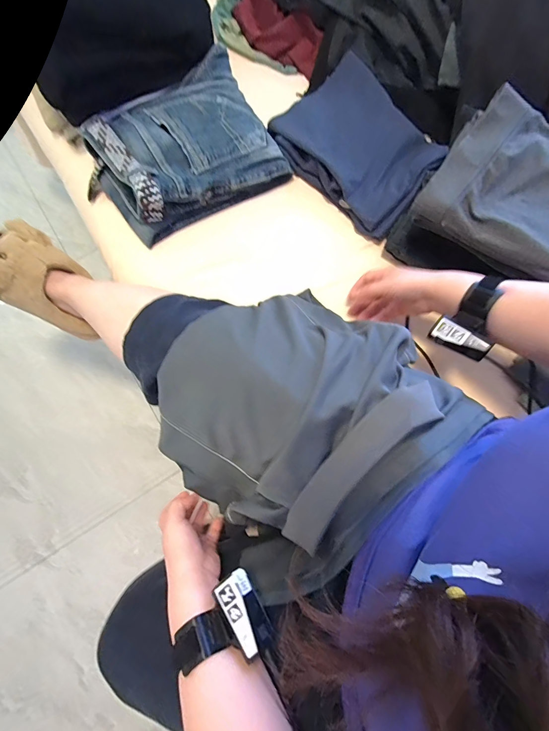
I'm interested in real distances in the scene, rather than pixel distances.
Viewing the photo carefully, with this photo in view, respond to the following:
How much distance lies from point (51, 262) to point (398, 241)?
2.077 feet

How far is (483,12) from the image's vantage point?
540 mm

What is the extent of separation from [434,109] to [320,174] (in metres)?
0.281

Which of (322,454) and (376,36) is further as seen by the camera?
(376,36)

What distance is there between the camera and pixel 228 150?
0.576m

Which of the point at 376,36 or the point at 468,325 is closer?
the point at 468,325

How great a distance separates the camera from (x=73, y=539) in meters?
0.891

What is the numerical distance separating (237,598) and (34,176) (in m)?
1.574

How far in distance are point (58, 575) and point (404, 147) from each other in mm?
1304

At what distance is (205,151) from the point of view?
0.565 meters

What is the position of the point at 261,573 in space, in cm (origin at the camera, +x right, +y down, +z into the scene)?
(-1.6, 25.7, 40.0)

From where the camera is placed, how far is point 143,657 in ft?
1.296

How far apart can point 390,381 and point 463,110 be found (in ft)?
1.603

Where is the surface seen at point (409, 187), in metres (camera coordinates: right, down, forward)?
(0.242, -0.319, 0.579)

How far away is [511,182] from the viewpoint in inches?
17.55

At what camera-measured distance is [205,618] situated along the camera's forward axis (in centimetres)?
32.0

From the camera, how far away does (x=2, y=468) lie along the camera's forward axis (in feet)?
3.123

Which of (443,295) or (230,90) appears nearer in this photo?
(443,295)

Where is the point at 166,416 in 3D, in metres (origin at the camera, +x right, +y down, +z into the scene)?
(-0.151, 0.071, 0.451)

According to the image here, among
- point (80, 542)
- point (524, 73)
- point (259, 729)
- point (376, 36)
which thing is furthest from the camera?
point (80, 542)

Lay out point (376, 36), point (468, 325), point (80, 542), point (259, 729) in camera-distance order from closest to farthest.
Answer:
point (259, 729), point (468, 325), point (376, 36), point (80, 542)

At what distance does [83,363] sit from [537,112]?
117.6 cm

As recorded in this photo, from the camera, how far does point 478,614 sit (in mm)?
159
